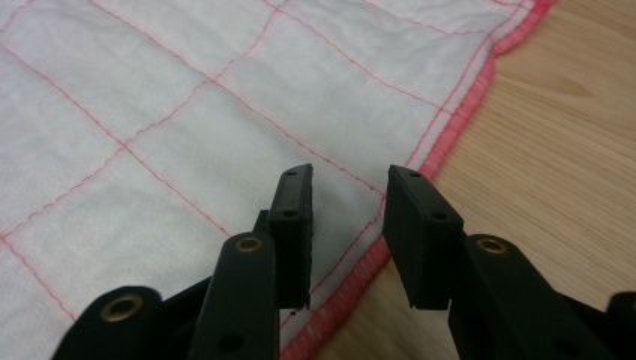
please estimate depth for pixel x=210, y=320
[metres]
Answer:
about 0.052 metres
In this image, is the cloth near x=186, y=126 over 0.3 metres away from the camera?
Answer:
no
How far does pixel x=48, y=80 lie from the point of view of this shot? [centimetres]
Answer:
about 14.2 centimetres
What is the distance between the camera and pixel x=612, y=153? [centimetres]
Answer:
about 12.9 centimetres
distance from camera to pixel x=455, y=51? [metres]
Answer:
about 0.152 metres
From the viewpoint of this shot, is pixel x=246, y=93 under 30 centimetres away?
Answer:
yes
